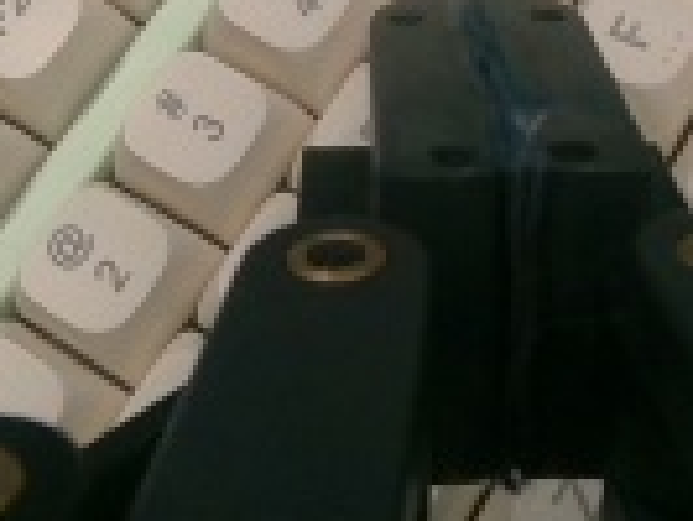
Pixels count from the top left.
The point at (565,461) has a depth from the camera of 0.090 m.
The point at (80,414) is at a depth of 0.121 m.
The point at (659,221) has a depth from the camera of 0.081 m.
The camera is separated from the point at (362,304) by 0.073 m.
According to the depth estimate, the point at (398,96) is 0.092 m from the camera.
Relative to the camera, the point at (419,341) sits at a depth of 0.069 m.
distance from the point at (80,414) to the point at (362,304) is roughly 0.057 m
